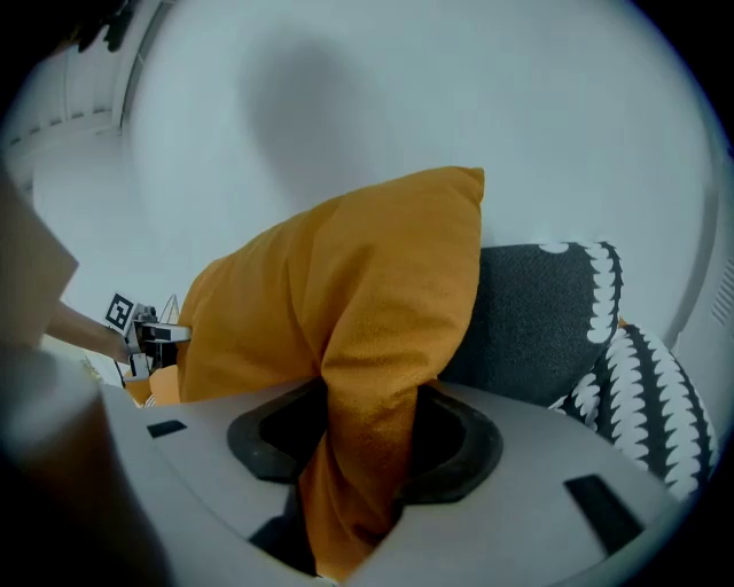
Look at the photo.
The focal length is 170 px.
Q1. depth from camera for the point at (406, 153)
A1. The camera is 19 centimetres from the point at (406, 153).

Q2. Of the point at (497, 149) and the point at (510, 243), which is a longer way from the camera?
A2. The point at (510, 243) sits farther back.

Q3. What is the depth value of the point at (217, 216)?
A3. The depth is 38 centimetres.

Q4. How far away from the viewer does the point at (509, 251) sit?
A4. Estimated at 18 centimetres.

